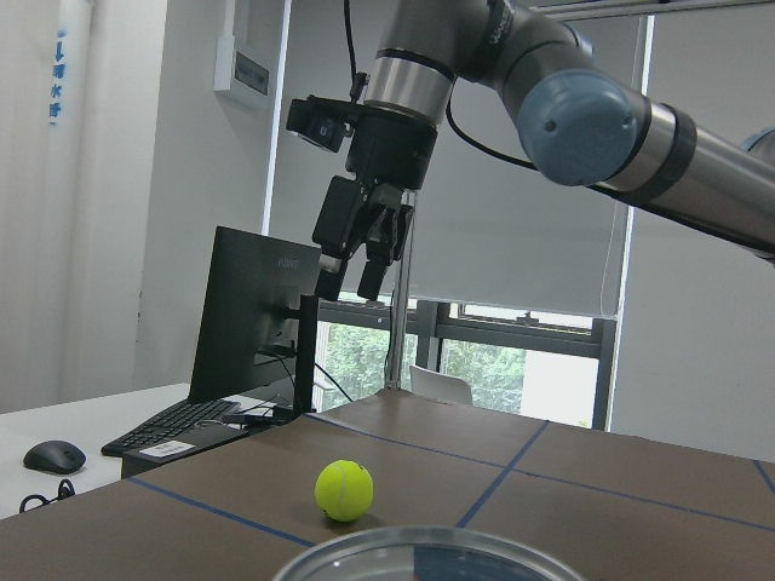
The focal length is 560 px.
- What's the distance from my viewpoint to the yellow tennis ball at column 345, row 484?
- Its depth is about 64cm.
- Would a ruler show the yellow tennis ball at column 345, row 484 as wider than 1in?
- Yes.
